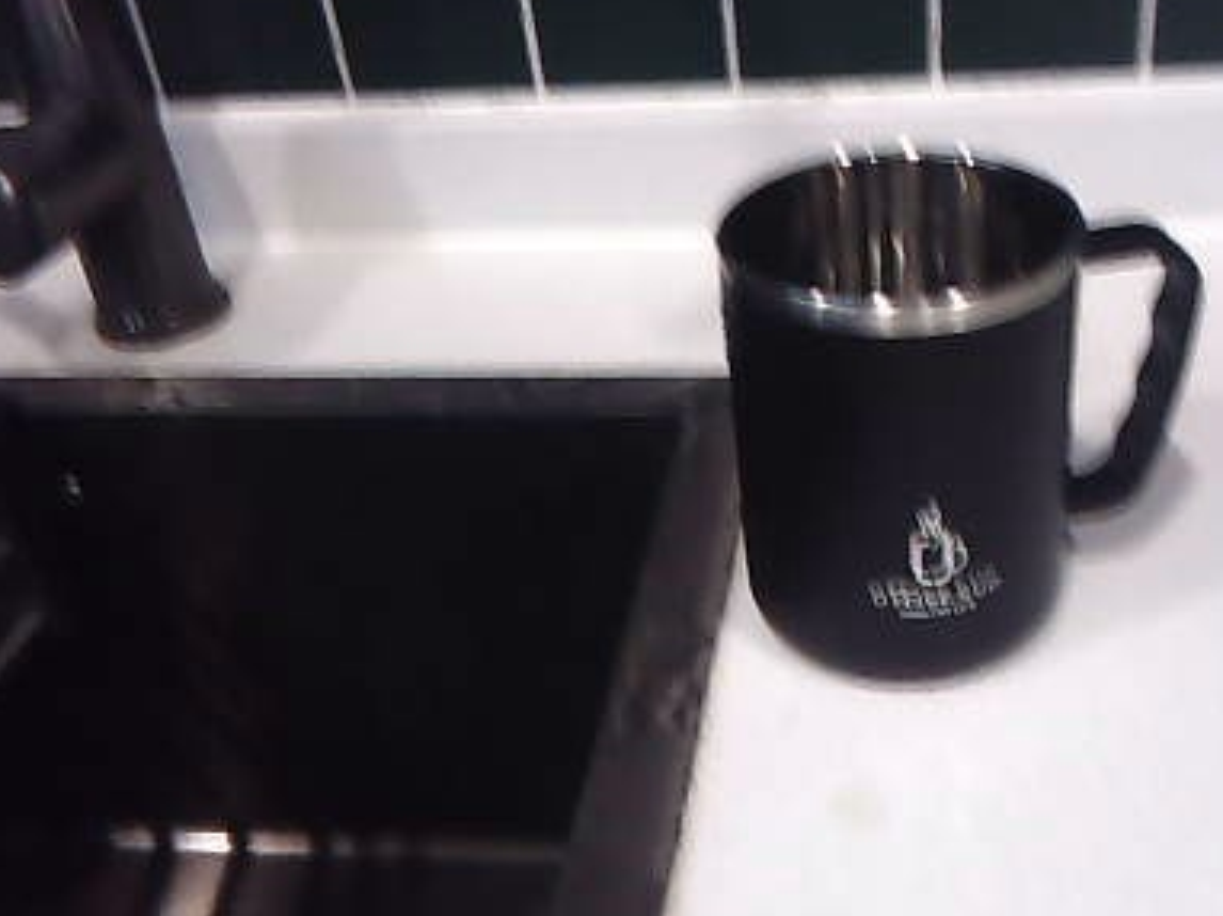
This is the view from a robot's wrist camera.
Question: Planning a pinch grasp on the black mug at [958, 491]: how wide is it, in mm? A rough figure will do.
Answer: ~114 millimetres

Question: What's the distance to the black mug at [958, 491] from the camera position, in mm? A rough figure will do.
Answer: ~328 millimetres

